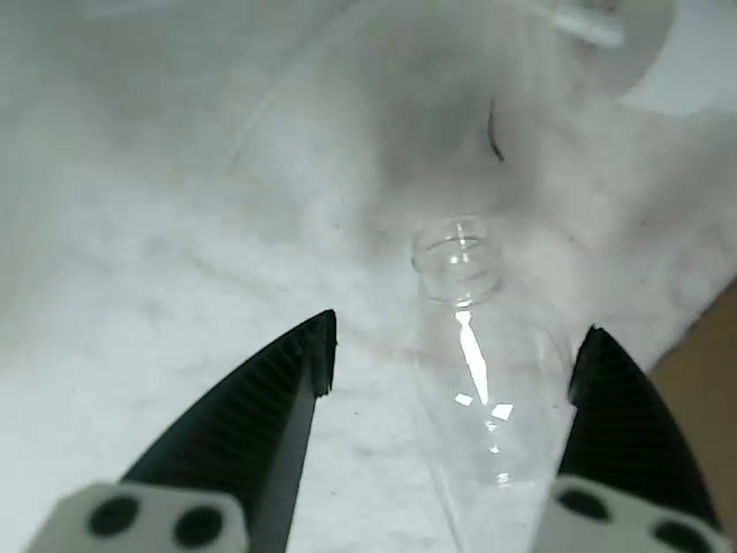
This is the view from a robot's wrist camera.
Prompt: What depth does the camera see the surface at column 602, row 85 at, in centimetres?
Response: around 12.2 cm

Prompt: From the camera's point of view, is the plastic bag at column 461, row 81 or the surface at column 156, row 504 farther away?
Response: the plastic bag at column 461, row 81

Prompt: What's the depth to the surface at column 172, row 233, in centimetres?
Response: around 13.5 cm

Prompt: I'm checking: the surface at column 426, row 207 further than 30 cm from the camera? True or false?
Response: false

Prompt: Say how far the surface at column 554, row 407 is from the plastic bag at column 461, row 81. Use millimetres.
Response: around 104 mm

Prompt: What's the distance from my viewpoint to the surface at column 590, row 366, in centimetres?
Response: around 11.1 cm

